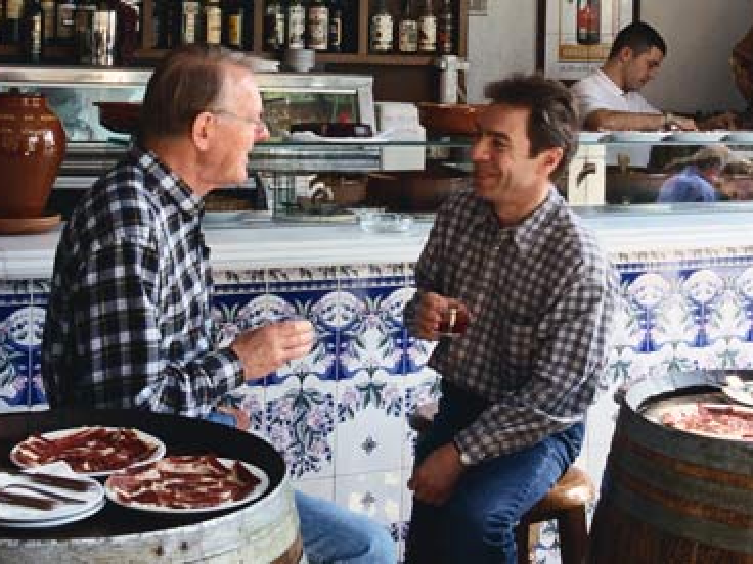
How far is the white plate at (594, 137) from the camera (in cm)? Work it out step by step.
Edge pixels: (579, 134), (609, 135)
Physical size ≈ 9.0 cm
Apparent size = sqrt((609 - 579)^2 + (135 - 134)^2) = 30 px
Focal length ≈ 1330 px
Depth = focal length * physical size / apparent size = 1330 * 9.0 / 30 = 399.0 cm
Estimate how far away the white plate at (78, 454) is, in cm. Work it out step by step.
Edge pixels: (10, 451), (165, 450)
Physical size ≈ 25.6 cm
Apparent size = sqrt((165 - 10)^2 + (451 - 450)^2) = 155 px
Depth = focal length * physical size / apparent size = 1330 * 25.6 / 155 = 219.7 cm
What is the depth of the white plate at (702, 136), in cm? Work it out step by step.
Edge pixels: (668, 137), (728, 136)
Physical size ≈ 18.5 cm
Apparent size = sqrt((728 - 668)^2 + (137 - 136)^2) = 60 px
Depth = focal length * physical size / apparent size = 1330 * 18.5 / 60 = 410.1 cm
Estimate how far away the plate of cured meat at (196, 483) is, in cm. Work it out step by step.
Edge pixels: (104, 483), (268, 483)
Physical size ≈ 25.2 cm
Apparent size = 268 - 104 = 164 px
Depth = focal length * physical size / apparent size = 1330 * 25.2 / 164 = 204.4 cm
